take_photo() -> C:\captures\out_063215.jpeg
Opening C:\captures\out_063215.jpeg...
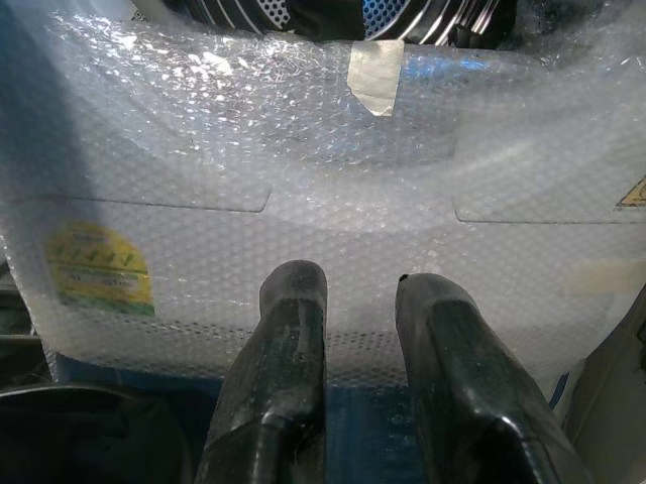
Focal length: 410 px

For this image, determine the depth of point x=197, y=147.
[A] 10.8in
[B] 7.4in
A

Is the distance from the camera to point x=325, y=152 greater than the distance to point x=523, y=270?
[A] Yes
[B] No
B

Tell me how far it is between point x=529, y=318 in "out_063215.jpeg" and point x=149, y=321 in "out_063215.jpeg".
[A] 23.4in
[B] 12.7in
B

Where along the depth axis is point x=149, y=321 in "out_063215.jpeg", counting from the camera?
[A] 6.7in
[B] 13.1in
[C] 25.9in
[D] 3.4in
B

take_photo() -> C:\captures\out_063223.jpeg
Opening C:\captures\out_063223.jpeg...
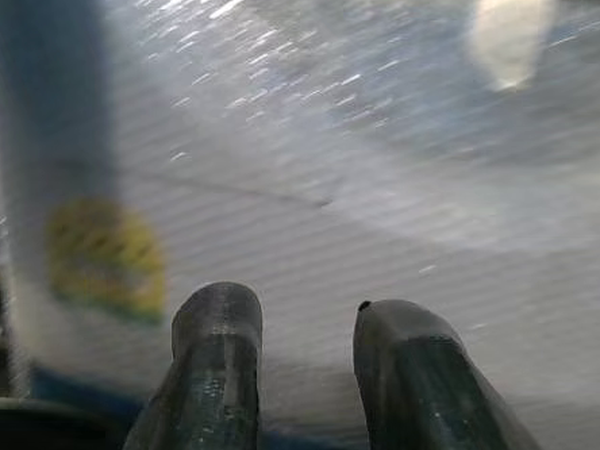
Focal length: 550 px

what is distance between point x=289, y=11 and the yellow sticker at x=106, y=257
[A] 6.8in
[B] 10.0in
A

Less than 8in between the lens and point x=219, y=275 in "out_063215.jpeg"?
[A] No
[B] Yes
A

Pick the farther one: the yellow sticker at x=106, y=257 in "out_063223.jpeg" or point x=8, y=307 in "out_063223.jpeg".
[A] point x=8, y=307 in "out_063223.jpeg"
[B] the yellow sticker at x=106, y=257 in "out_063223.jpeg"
A

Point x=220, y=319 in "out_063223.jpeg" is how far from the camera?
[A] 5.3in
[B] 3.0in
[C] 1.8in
B

